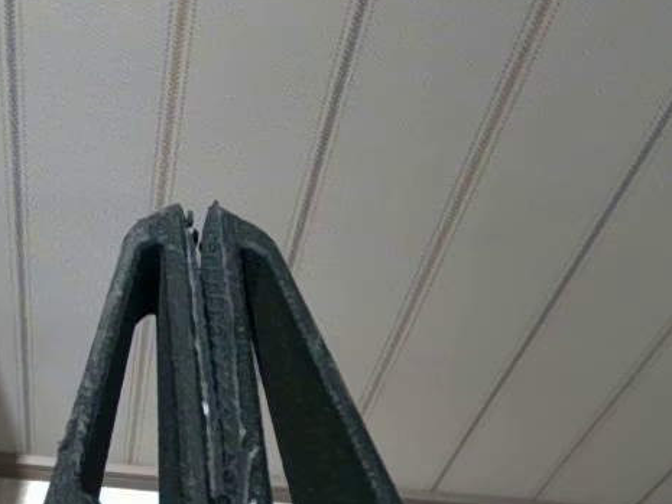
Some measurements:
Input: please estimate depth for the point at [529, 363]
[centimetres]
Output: 117.2
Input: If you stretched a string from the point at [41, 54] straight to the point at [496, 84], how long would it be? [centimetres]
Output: 39.6
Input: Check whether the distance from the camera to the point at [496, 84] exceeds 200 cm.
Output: nope
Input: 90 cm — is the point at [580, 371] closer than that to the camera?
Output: nope
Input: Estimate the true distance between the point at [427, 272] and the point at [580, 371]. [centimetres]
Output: 27.7
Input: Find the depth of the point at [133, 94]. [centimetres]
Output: 81.5
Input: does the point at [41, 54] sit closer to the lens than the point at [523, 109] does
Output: yep
